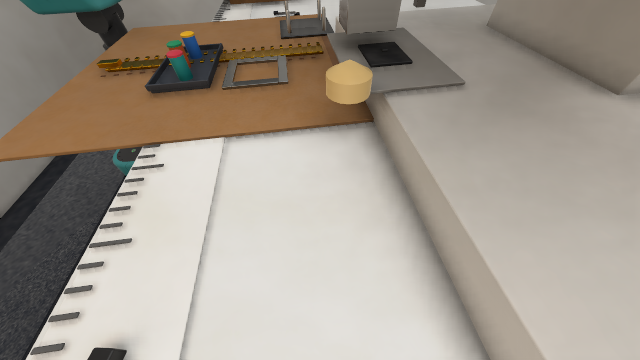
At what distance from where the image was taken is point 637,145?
11.15 inches

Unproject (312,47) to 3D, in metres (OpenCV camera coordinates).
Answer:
(-0.021, -0.374, 0.651)

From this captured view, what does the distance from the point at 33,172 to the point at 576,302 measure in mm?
2305

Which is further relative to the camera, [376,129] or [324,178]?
[376,129]

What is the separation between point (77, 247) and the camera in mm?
1104

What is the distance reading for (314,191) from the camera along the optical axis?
340mm

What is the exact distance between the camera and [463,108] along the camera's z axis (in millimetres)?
345

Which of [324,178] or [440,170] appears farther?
[324,178]

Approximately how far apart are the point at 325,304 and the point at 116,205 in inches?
12.73

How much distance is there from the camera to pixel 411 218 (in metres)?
0.306

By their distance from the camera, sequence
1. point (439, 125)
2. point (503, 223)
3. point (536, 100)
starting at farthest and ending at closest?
point (536, 100)
point (439, 125)
point (503, 223)

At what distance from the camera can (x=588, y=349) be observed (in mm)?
157

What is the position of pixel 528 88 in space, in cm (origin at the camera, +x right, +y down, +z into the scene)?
(34.1, -15.0, 37.7)

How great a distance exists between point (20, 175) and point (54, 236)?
1.823 ft

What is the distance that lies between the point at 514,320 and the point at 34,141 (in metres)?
0.736

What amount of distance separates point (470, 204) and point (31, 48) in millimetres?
2515

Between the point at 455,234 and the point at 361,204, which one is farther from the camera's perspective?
the point at 361,204

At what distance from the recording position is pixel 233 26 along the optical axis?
81.8 centimetres

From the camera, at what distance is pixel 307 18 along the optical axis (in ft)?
2.714

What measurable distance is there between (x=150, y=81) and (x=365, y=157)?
0.513 meters

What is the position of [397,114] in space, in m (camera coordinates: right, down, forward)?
(0.115, -0.097, 0.340)

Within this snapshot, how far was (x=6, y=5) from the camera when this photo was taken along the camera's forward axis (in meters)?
1.373

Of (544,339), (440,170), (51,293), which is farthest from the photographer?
(51,293)
